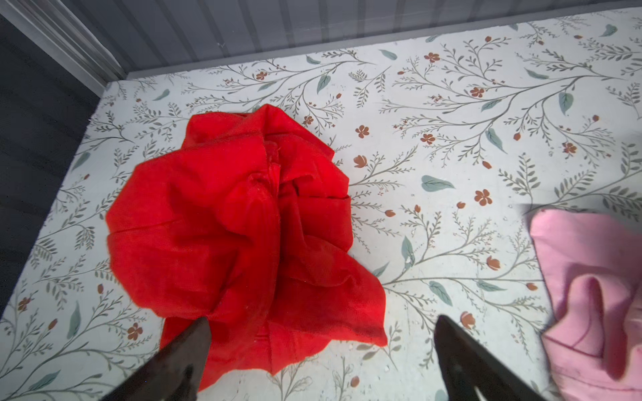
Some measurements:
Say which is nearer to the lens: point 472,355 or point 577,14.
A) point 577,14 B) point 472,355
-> B) point 472,355
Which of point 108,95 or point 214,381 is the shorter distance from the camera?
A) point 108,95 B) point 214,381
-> B) point 214,381
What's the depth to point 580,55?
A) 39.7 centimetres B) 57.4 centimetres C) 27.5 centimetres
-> C) 27.5 centimetres
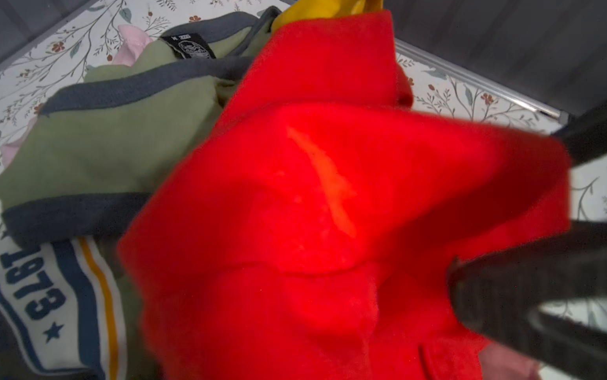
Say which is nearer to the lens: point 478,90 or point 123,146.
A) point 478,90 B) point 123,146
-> B) point 123,146
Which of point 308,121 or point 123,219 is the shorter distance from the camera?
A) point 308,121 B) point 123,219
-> A) point 308,121
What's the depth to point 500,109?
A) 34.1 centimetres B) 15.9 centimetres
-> A) 34.1 centimetres
